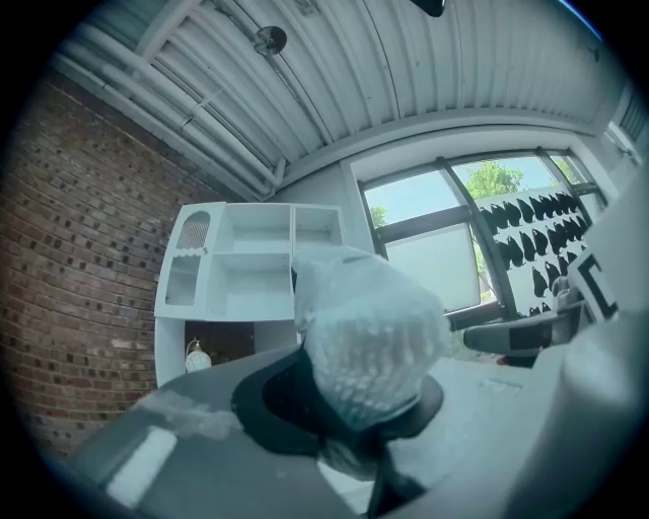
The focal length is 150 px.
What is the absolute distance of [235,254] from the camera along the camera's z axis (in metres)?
0.69

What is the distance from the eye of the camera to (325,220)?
1.00 metres

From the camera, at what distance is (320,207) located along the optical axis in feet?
2.92

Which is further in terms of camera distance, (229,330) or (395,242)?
(395,242)

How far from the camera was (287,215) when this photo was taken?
916mm

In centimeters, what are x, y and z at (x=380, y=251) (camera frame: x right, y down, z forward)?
(43.2, -8.8, 122.9)

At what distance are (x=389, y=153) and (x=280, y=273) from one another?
1427mm

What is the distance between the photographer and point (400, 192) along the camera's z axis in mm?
1400

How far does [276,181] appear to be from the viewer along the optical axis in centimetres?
132.5

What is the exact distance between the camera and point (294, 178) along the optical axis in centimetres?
152.1

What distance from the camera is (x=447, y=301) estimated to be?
40.89 inches

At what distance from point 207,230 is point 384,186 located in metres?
1.62

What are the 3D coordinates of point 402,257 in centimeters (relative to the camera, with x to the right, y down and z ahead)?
(64.6, -4.0, 127.3)

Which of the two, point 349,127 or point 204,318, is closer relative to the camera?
point 204,318

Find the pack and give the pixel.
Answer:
[370,335]

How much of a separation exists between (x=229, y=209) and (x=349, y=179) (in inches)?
38.91

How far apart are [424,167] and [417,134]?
13.76 inches
